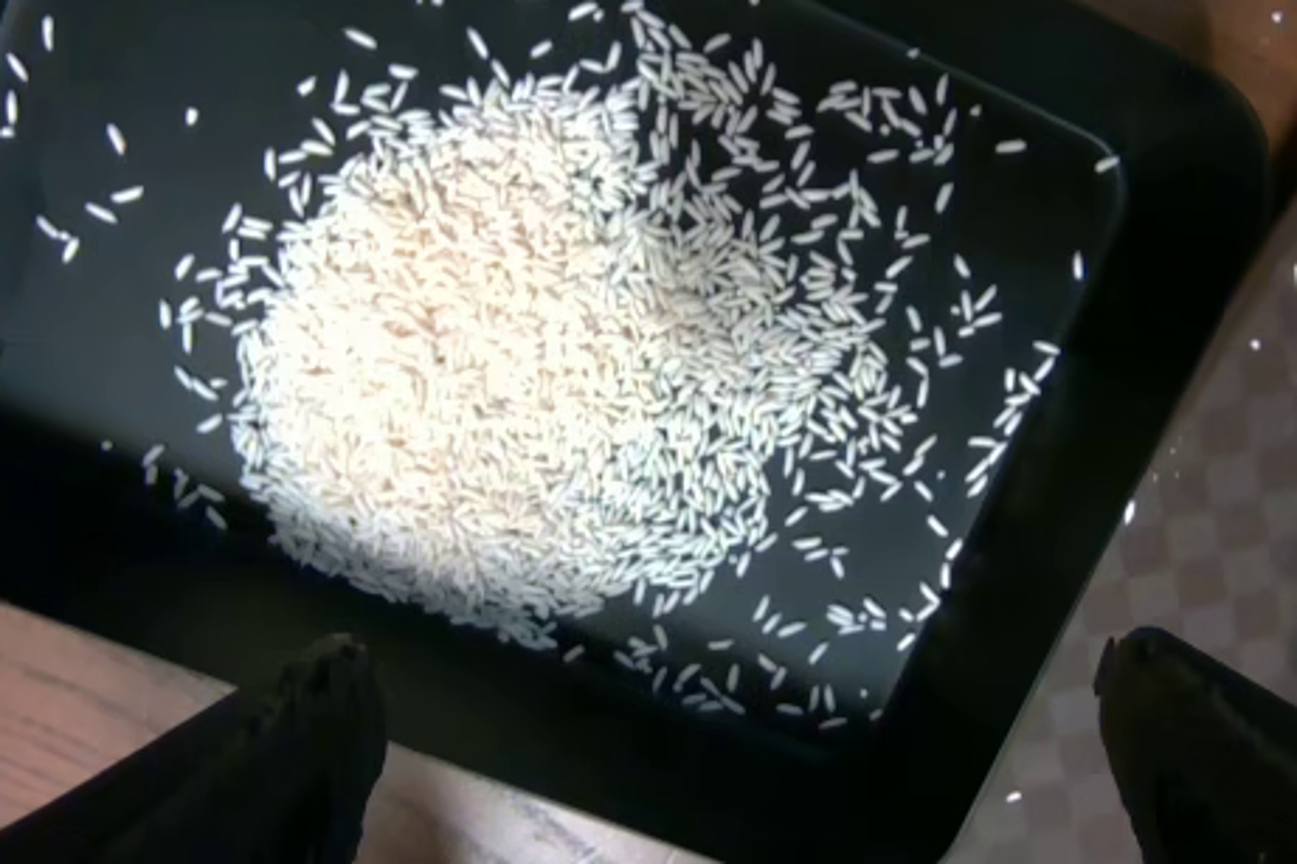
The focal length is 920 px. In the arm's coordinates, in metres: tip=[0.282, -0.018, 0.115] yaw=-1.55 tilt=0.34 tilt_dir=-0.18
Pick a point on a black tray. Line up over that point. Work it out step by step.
Black tray: at (26, 524)
Spot straight below the gripper: (694, 438)
Error right in the picture ≈ -0.146 m
Error up in the picture ≈ -0.017 m
Picture right, in the arm's axes = (cos(yaw), sin(yaw)) = (cos(-1.55), sin(-1.55)) = (0.021, -1.000)
Picture up, in the arm's axes = (-sin(yaw), cos(yaw)) = (1.000, 0.021)
Move = error right · picture right + error up · picture up = -0.146 · (0.021, -1.000) + (-0.017) · (1.000, 0.021) = (-0.020, 0.146) m
Target = tip + move = (0.282, -0.018) + (-0.020, 0.146) = (0.262, 0.128) m
Length of the move = √((-0.020)² + 0.146²) = 0.147 m
Lined up already (within 0.02 m)? 0.147 ≥ 0.02, so no
